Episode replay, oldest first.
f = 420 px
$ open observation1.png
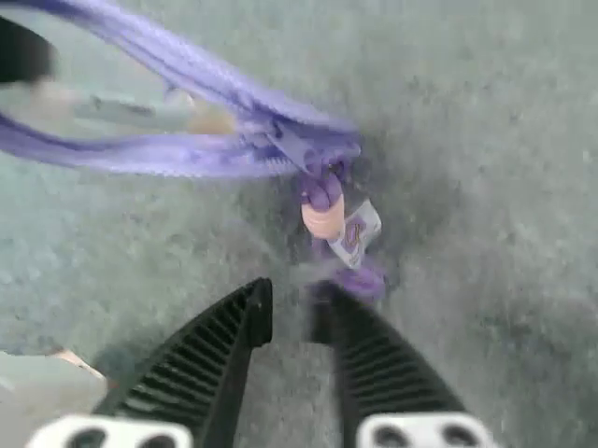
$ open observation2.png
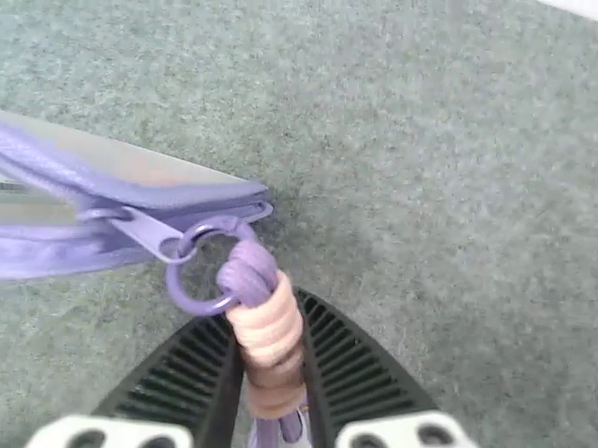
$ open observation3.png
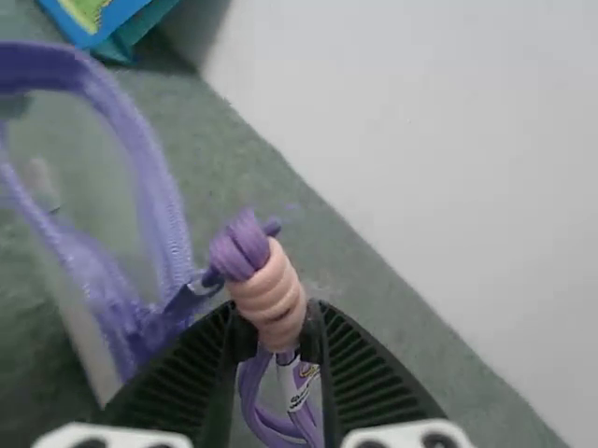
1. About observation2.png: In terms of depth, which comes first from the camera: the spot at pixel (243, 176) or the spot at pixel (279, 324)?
the spot at pixel (279, 324)
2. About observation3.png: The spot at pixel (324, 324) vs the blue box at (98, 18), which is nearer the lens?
the spot at pixel (324, 324)
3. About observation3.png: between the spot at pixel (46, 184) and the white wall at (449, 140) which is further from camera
the white wall at (449, 140)
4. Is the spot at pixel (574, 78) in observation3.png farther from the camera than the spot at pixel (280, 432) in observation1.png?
yes
